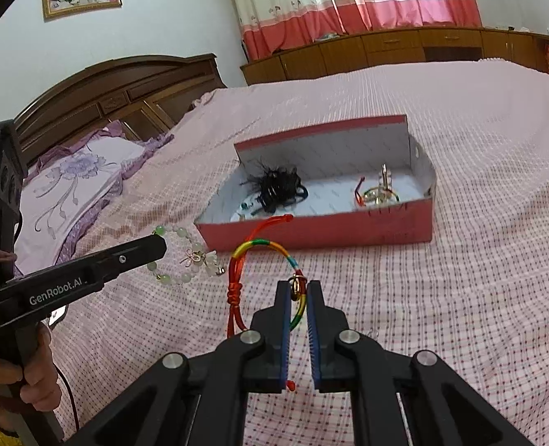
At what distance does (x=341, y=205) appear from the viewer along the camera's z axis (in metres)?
0.302

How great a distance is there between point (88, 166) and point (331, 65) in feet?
6.367

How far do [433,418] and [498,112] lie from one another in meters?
0.574

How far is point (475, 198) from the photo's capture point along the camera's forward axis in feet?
0.704

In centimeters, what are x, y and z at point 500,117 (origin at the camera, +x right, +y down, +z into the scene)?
(43.1, -21.0, 31.1)

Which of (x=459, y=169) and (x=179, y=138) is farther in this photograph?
(x=179, y=138)

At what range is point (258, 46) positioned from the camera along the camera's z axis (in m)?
1.980

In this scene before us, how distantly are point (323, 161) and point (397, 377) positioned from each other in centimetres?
33.5

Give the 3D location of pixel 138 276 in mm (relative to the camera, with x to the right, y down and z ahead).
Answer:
(-193, 74, 315)

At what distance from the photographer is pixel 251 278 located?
0.253 m

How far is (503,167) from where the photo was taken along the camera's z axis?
222 mm

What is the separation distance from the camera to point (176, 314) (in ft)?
0.803

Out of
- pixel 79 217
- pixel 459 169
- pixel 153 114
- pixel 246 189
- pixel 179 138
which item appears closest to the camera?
pixel 459 169

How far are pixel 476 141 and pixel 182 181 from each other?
603 mm

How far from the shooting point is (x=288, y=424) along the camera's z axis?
4.89 inches

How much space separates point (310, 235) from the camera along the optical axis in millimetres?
248

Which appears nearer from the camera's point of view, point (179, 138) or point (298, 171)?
point (298, 171)

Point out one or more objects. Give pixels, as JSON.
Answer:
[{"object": "rainbow-and-red cord bracelet", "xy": [254, 252]}]
